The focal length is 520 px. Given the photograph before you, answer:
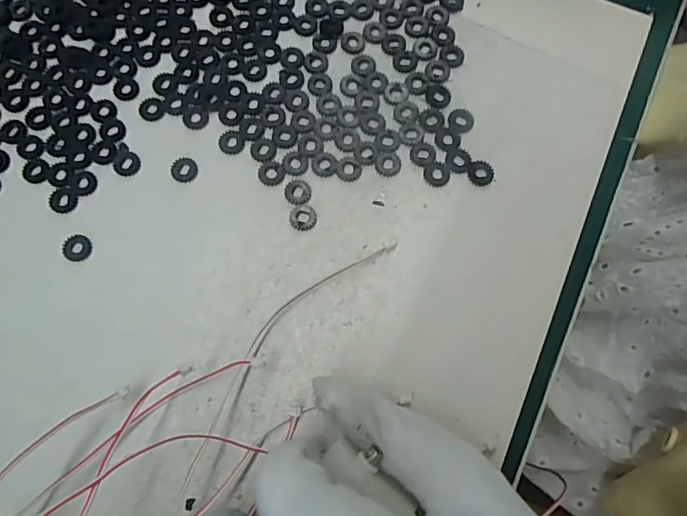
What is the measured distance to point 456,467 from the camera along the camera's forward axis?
16.2 cm

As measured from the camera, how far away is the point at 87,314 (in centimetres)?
19.8

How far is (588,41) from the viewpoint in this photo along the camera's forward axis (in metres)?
0.232

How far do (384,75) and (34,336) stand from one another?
0.574ft

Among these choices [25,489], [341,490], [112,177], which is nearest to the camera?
[341,490]

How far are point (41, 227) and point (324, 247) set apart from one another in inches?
4.44

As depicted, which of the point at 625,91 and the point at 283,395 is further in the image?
the point at 625,91

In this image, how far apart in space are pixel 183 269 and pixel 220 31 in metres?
0.108

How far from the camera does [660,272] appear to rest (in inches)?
10.03

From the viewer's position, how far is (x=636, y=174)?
0.285 metres

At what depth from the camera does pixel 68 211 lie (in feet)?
0.682

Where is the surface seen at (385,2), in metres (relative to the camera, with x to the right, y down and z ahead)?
(0.019, -0.115, 0.233)

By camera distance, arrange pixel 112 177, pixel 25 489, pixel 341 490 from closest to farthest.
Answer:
pixel 341 490 → pixel 25 489 → pixel 112 177

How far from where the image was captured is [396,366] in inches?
7.61

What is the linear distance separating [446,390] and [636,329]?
16.0 cm

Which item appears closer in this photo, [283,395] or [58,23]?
[283,395]

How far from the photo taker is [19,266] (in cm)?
20.2

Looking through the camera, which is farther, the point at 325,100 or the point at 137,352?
the point at 325,100

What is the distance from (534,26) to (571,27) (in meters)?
0.018

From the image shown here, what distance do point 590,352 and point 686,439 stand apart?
3.13 inches

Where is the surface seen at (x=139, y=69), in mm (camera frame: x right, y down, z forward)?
(-88, -82, 225)

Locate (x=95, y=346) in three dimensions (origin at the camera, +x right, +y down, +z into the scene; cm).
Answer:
(-9.3, 3.3, 19.5)

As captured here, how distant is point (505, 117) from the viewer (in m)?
0.219
